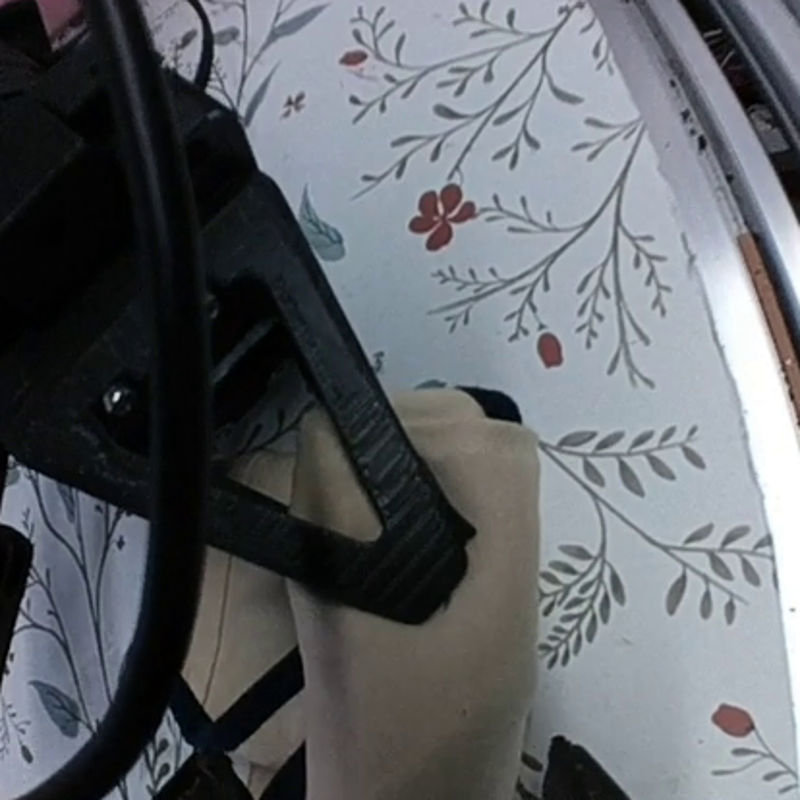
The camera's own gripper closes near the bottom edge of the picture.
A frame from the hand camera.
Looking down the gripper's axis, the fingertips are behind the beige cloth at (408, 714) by 1.2 cm.
